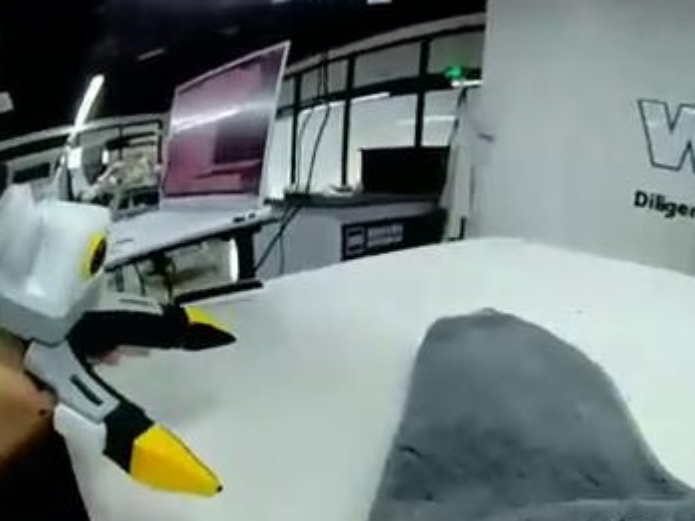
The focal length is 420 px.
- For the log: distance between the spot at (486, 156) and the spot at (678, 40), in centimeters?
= 159.9
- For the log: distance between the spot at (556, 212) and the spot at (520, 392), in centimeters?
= 266.4
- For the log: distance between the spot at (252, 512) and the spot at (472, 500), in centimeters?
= 12.8
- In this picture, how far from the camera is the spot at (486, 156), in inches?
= 109.0
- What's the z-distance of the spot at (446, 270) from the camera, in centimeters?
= 78.4
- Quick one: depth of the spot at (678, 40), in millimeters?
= 1840
